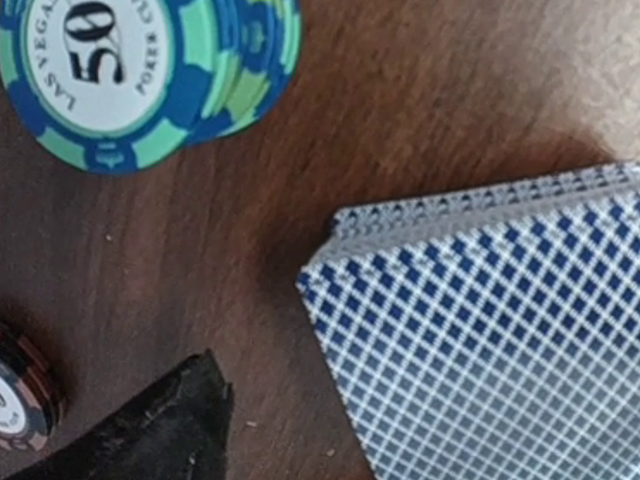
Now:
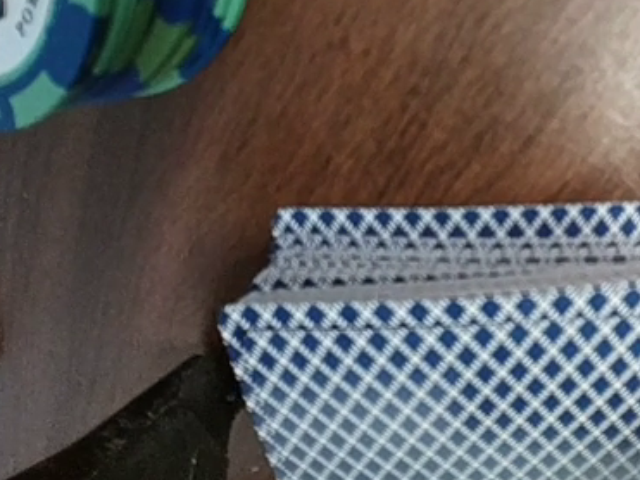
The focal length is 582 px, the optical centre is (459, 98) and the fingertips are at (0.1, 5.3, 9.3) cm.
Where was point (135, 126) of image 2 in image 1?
[211, 162]
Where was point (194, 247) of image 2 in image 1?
[269, 256]
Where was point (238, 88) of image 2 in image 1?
[299, 120]
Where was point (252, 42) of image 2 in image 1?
[307, 81]
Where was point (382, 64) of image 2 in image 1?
[411, 86]
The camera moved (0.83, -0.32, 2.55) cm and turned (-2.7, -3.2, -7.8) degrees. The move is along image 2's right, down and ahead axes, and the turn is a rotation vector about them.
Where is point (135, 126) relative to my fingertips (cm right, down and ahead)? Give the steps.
In image 1: (211, 162)
Lens distortion: too large to triangulate
Estimated depth ≈ 8.1 cm
Right of the camera ≈ -5.1 cm
Down from the camera ≈ 0.4 cm
Offset = (right, down, depth) − fingertips = (-5.1, 0.4, 8.1) − (0.1, 5.3, 9.3) = (-5.2, -4.9, -1.2) cm
Between the fingers? no
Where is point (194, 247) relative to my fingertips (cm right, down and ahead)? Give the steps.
In image 1: (269, 256)
Lens distortion: too large to triangulate
Estimated depth ≈ 8.7 cm
Right of the camera ≈ -4.4 cm
Down from the camera ≈ 2.5 cm
Offset = (right, down, depth) − fingertips = (-4.4, 2.5, 8.7) − (0.1, 5.3, 9.3) = (-4.5, -2.8, -0.6) cm
Between the fingers? no
